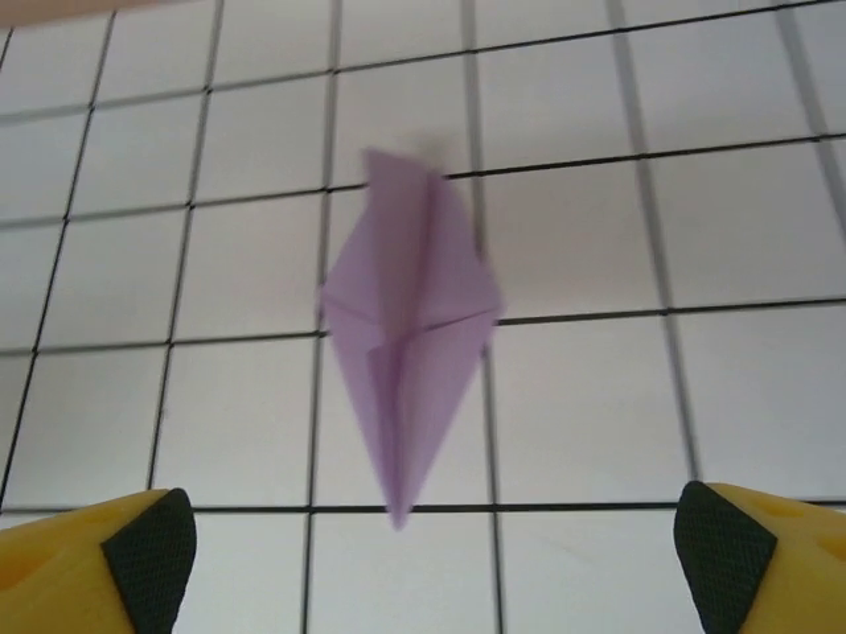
Which way should the end effector shift to line up with the plane, left or right?
Left.
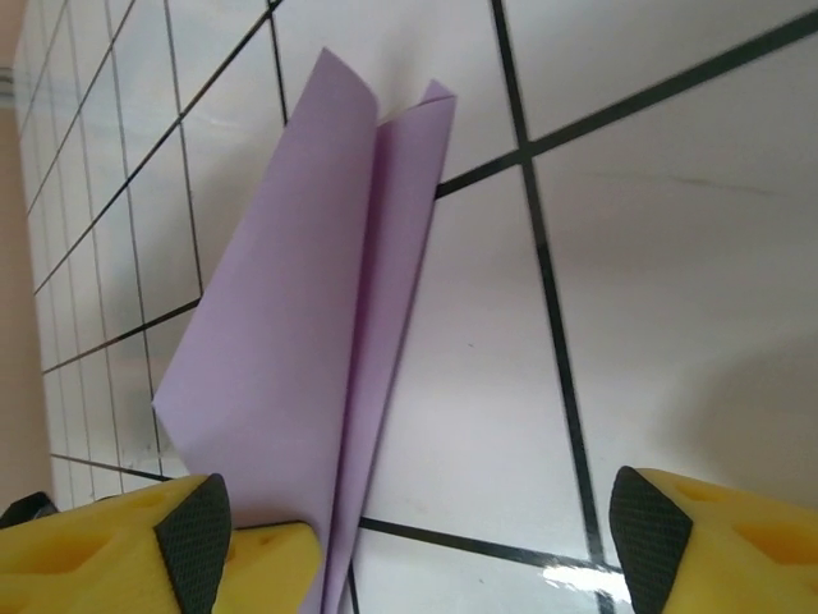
Which way should the end effector shift to line up with the plane seen at <307, 320>, left or right?
Left.
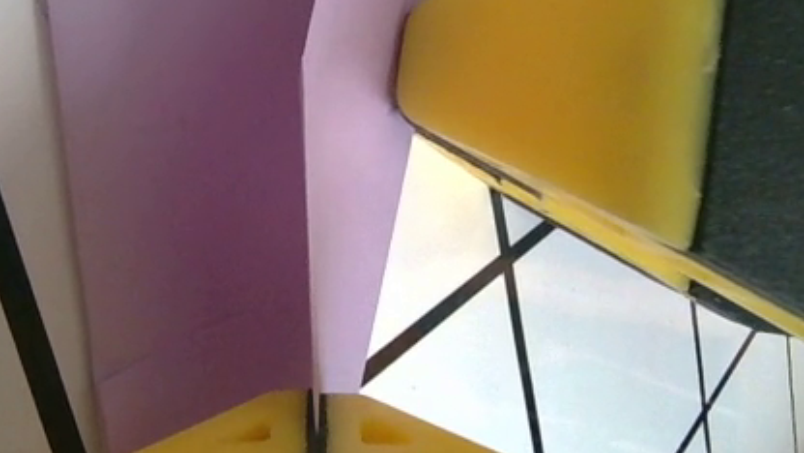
Which way should the end effector shift to line up with the paper seen at <196, 31>, left or right?
Left.
